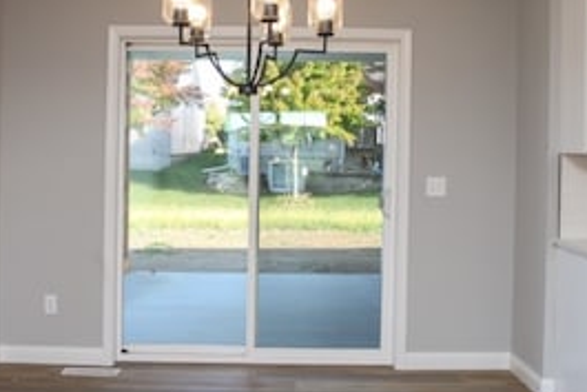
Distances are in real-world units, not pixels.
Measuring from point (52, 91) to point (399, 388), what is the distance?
8.83 ft

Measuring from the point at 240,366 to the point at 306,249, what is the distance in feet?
2.72

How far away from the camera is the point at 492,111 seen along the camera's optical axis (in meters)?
4.59

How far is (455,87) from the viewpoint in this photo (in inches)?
180

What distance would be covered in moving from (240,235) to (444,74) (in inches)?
63.5

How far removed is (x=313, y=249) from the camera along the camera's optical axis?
477cm

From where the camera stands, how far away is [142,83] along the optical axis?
4.62 meters

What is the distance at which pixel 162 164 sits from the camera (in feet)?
15.4

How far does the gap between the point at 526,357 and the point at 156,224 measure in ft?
7.74

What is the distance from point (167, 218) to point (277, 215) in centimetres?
70

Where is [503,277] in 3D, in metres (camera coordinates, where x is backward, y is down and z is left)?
(-4.67, 0.49, -1.28)

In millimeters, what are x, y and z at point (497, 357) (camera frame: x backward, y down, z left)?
(-4686, 977, -1237)

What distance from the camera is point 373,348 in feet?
15.6

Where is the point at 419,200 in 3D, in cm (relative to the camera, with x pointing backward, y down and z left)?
(-460, 2, -76)

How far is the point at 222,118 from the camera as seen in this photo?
4.68 m

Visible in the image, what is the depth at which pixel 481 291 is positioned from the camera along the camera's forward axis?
4665 millimetres

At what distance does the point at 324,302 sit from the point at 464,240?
959 millimetres

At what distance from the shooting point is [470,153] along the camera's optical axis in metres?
4.60
